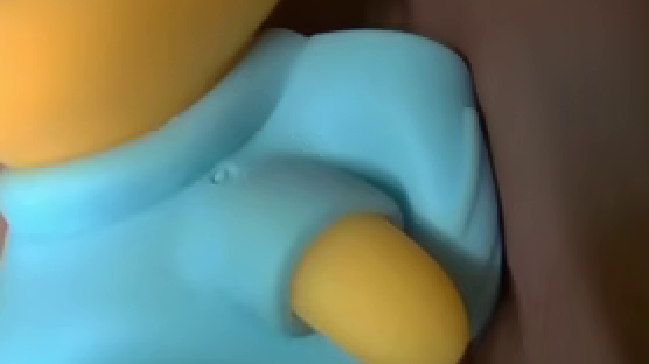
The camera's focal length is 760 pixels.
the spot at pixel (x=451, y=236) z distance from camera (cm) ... 8.6
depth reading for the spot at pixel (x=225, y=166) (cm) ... 8.3
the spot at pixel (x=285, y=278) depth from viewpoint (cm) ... 7.5
